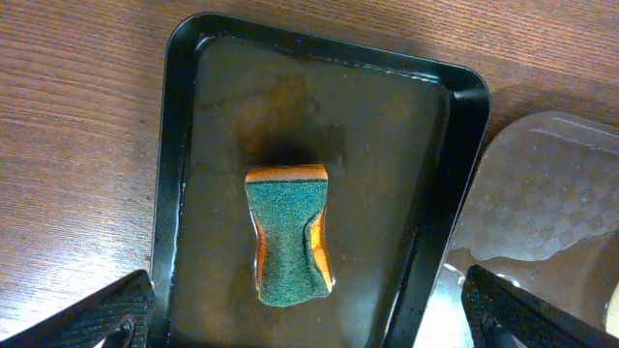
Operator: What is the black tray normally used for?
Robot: Holding or carrying things
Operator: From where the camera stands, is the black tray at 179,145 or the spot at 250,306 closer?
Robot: The black tray at 179,145
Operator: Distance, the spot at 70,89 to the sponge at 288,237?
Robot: About 0.176 m
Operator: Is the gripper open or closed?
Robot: Open
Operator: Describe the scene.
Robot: A black tray with some brownish stains sits on a brown wood-grain surface, with a small green and orange object lying in it. To the right is a pale grey, rounded item with a speckled texture, partly cut off by the photo's edge. Dark gripper fingers show at the two bottom corners.
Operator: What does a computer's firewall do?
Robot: Blocks unwanted network traffic
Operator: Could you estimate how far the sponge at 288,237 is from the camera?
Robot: About 0.210 m
